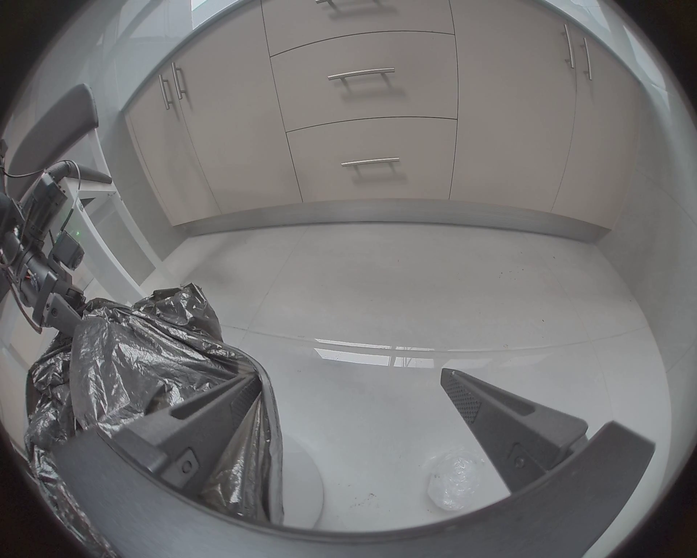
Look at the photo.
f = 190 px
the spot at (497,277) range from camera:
0.40 meters.
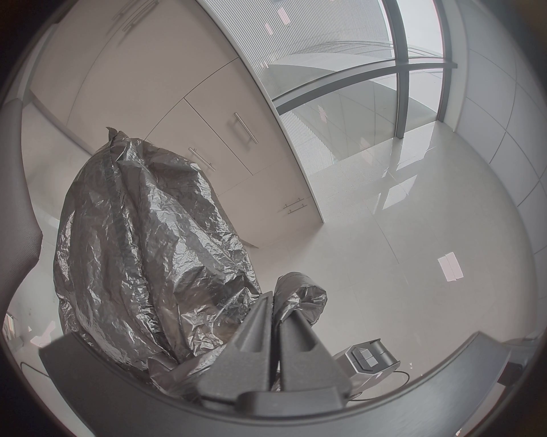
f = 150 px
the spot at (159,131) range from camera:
0.42 meters.
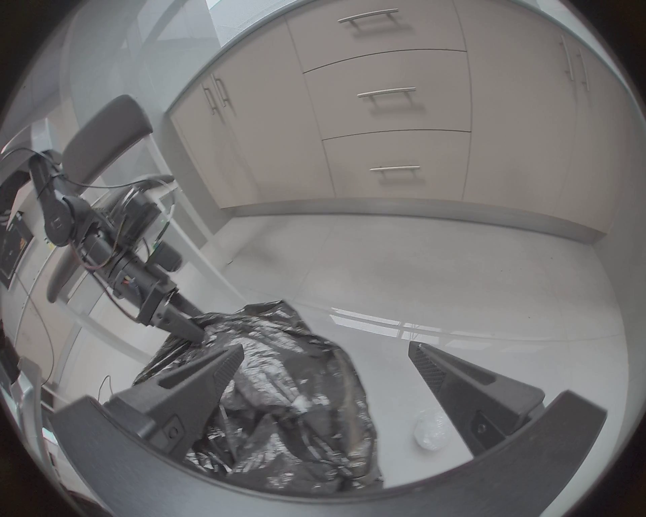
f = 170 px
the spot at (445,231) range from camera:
0.54 meters.
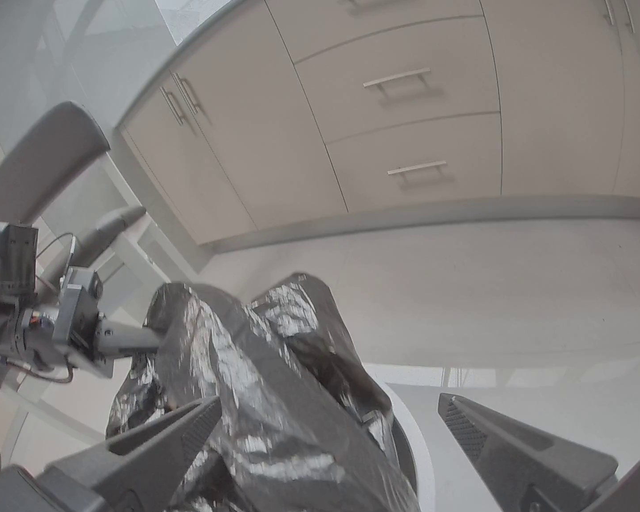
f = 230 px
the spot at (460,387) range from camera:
0.32 meters.
